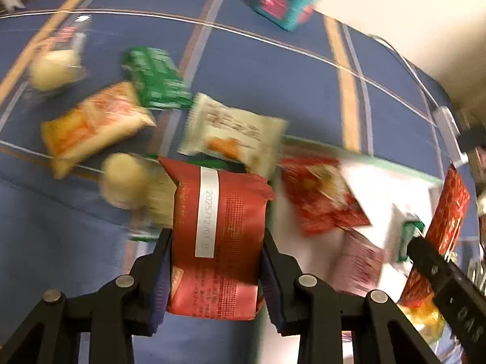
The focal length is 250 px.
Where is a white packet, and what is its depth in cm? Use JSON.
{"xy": [234, 133], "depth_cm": 21.3}
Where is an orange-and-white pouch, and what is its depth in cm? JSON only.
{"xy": [94, 125], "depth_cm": 18.5}
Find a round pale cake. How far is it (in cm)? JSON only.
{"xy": [124, 178], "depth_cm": 17.1}
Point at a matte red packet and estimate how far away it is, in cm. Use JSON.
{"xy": [220, 237], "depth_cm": 10.0}
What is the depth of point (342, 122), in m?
0.266
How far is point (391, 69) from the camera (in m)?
0.344
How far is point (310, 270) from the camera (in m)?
0.201
